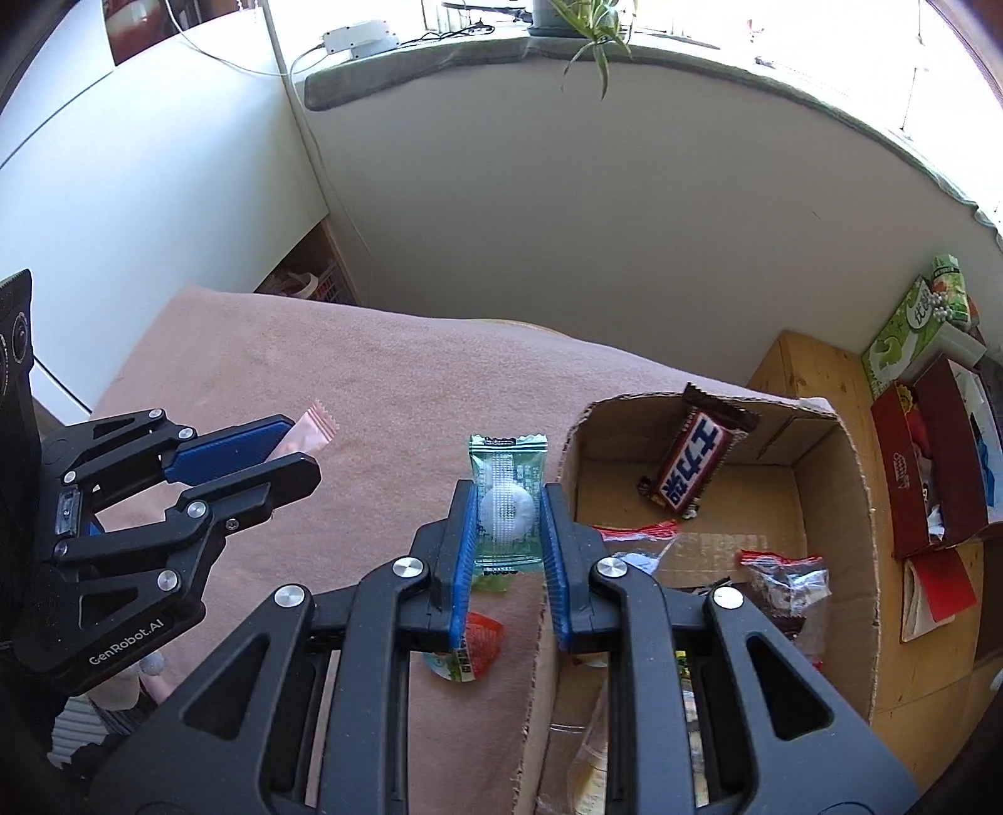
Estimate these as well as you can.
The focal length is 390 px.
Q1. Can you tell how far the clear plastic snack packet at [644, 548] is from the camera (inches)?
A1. 6.5

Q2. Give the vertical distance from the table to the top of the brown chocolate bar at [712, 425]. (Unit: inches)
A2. 2.8

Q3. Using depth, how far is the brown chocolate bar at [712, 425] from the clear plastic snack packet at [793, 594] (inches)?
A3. 4.1

